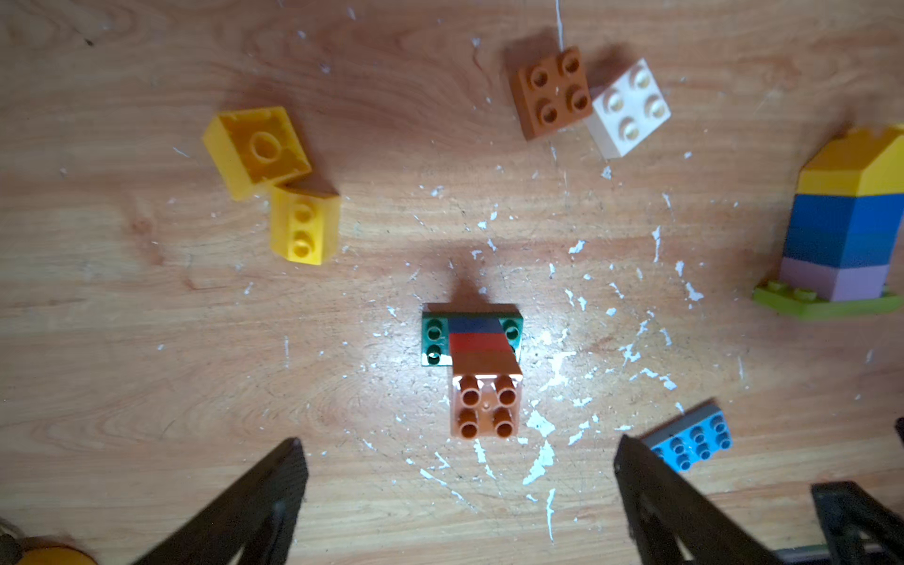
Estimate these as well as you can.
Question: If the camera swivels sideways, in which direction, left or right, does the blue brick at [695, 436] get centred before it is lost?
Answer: right

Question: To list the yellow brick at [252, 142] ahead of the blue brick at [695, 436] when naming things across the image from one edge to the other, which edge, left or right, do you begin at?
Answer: left

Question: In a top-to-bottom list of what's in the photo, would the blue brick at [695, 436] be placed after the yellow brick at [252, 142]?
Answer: yes

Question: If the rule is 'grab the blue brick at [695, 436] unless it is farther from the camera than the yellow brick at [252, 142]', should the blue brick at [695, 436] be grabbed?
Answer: no

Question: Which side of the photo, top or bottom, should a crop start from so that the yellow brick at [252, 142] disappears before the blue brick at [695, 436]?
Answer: top

